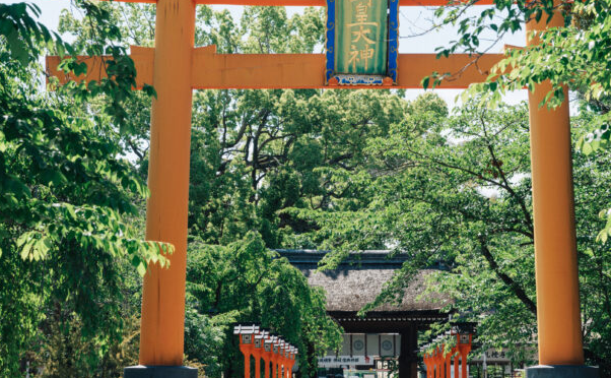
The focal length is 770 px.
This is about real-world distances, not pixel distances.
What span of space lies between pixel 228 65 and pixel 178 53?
74cm

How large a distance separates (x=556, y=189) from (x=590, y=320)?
527 centimetres

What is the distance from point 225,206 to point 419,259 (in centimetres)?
2006

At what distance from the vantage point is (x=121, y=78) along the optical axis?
5.94m

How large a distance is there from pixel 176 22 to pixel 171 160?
80.1 inches

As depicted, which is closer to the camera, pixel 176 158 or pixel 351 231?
pixel 176 158

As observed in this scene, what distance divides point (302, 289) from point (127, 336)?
9930 millimetres

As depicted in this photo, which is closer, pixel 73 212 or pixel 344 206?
pixel 73 212

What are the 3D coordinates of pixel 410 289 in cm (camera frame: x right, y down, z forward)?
(399, 380, 2913)

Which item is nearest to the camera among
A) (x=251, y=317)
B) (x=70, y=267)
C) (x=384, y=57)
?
(x=70, y=267)

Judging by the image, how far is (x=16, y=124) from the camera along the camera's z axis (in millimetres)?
5072

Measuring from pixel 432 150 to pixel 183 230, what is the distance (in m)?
4.83

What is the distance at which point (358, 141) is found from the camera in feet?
113

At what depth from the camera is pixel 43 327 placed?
14789 mm

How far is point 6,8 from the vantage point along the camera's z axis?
170 inches

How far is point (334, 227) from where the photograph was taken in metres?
14.5

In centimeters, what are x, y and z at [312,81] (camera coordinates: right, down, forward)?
(10, -157, 1141)

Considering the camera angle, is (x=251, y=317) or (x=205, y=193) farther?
(x=205, y=193)

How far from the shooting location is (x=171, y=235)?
35.4ft

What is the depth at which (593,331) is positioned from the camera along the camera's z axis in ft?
43.4

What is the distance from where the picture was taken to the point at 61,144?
19.2 ft

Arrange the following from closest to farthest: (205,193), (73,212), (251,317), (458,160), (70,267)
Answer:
1. (73,212)
2. (70,267)
3. (458,160)
4. (251,317)
5. (205,193)

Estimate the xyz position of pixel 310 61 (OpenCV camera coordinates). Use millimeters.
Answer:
(71, -1866, 11411)
